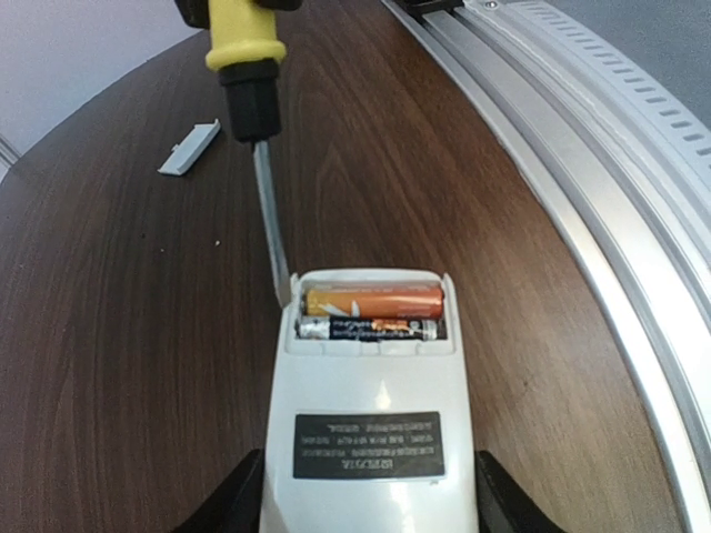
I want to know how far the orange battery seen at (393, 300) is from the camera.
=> It's roughly 115 mm from the lens.
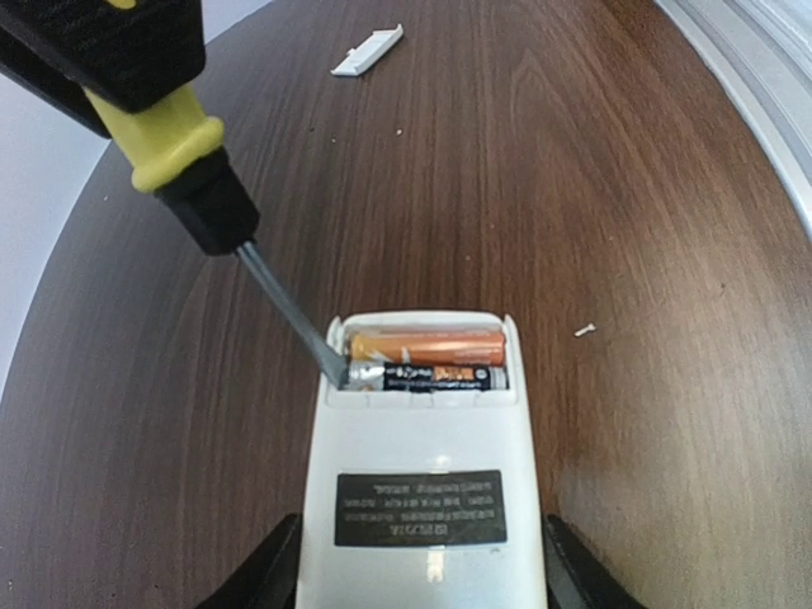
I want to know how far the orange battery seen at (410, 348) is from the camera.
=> It's roughly 117 mm from the lens.
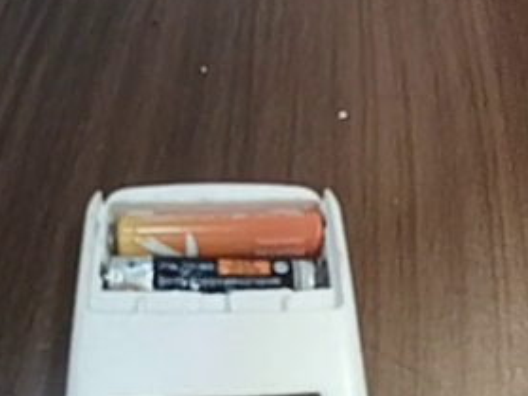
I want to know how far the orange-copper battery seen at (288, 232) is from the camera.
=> It's roughly 132 mm from the lens.
